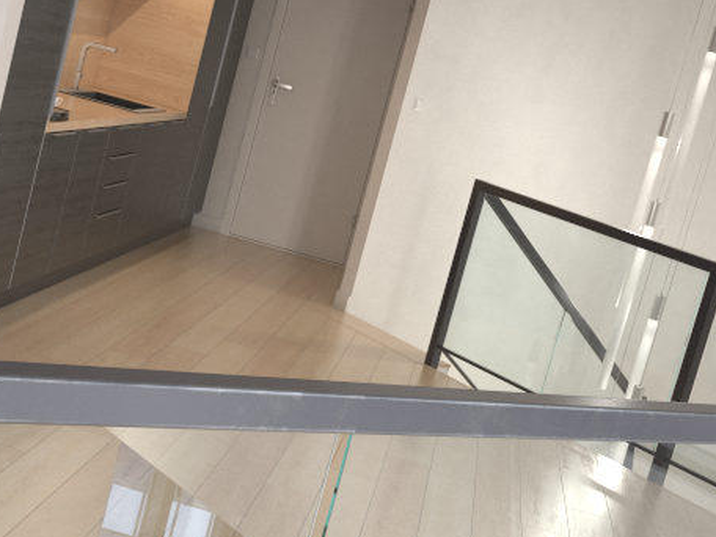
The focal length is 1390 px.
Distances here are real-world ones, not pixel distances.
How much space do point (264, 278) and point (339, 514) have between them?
6.78 meters

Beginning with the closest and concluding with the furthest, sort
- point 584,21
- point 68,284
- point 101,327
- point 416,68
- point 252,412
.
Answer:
point 252,412 < point 101,327 < point 68,284 < point 416,68 < point 584,21

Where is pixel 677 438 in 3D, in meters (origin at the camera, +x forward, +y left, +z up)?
(2.08, -0.48, -0.25)

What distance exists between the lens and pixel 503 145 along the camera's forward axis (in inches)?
335

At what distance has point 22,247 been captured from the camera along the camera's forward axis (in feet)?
19.7

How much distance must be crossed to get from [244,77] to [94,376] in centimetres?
830

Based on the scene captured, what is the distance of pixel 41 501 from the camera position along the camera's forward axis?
4.76 ft

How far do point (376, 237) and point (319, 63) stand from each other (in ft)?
6.33

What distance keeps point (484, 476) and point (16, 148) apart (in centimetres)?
408

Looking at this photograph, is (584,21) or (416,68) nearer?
(416,68)

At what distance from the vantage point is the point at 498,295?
22.9ft

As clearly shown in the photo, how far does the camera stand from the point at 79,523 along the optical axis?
1.49 m

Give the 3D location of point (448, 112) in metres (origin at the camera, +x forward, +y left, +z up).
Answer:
(8.14, -0.53, 0.91)

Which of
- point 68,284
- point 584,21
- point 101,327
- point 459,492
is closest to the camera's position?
point 459,492

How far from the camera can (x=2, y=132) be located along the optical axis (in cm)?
536

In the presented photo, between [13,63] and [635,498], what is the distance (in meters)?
3.78

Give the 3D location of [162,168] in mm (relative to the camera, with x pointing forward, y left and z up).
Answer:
(8196, 1152, 588)

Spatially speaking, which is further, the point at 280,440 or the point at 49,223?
the point at 49,223

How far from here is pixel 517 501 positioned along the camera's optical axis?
6.32ft

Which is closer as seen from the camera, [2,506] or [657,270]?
[2,506]

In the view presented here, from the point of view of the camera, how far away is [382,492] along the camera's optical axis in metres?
1.76

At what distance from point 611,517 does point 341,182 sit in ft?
25.0

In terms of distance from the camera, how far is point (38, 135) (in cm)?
579
